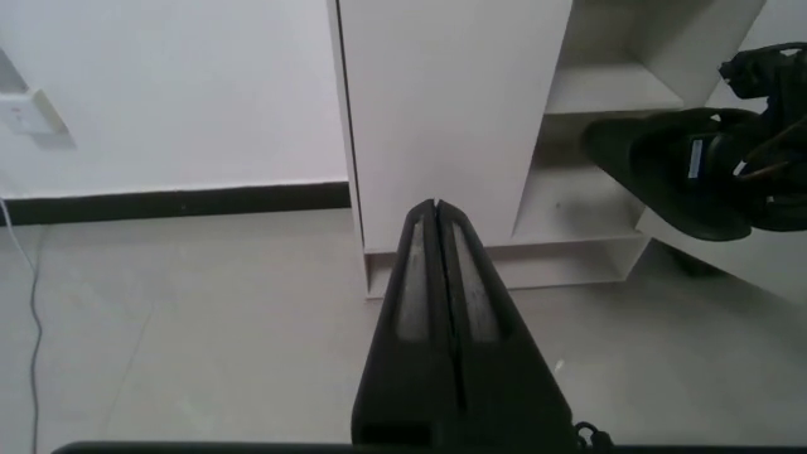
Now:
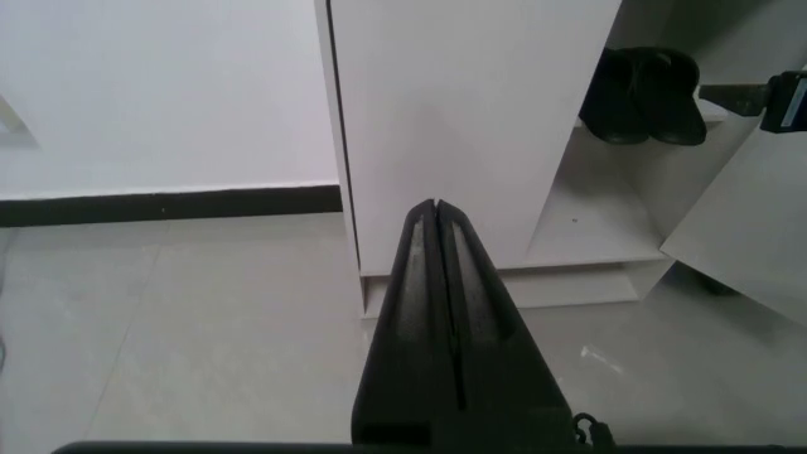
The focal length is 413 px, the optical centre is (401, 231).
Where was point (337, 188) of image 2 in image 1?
[345, 184]
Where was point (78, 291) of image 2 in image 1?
[106, 280]
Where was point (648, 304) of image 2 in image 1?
[631, 284]
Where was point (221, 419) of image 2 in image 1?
[239, 388]
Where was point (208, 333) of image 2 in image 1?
[226, 314]
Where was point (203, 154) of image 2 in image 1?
[221, 153]
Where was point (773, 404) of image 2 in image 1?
[745, 368]
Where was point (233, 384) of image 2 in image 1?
[249, 357]
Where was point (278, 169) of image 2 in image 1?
[288, 167]
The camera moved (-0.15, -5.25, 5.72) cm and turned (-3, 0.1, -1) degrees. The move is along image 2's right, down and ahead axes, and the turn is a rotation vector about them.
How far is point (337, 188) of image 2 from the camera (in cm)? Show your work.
Match in image 1: (345, 184)
Lens distortion: small
With the camera's turn undone = (345, 184) rotated by (3, -0.1, 1) degrees = (345, 161)
Disparity in y = 161 − 188 = -27 px
Pixels from centre = 161 − 231 = -70 px
Depth = (focal length × move down − pixels from centre × move ahead) / disparity = (413 × (-5.25) − (-70) × 5.72) / (-27) = (-2168.25 − (-400.4)) / (-27) = -1767.85 / (-27) = 65.5 cm
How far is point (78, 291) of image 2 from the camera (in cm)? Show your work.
Match in image 1: (106, 280)
Lens distortion: small
With the camera's turn undone = (106, 280) rotated by (3, -0.1, 1) degrees = (106, 253)
Disparity in y = 253 − 291 = -38 px
Pixels from centre = 253 − 231 = 22 px
Depth = (focal length × move down − pixels from centre × move ahead) / disparity = (413 × (-5.25) − 22 × 5.72) / (-38) = (-2168.25 − 125.84) / (-38) = -2294.09 / (-38) = 60.4 cm
